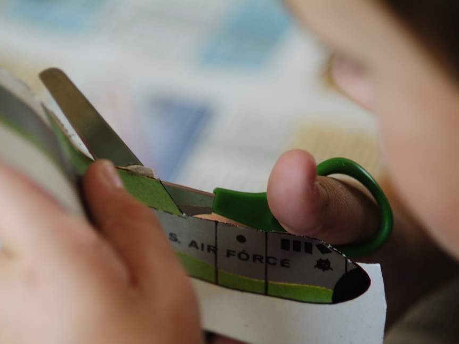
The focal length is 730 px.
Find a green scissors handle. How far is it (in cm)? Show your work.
Location: (266, 221)
Endpoints: (213, 204), (390, 209)
Apparent size = sqrt((390 - 213)^2 + (209 - 204)^2) = 177 px
Real size: about 5.8 cm
Distance from the camera = focal length * real size / apparent size = 730 * 5.8 / 177 = 23.9 cm
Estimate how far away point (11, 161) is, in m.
0.20
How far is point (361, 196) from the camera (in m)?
0.24
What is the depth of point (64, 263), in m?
0.19
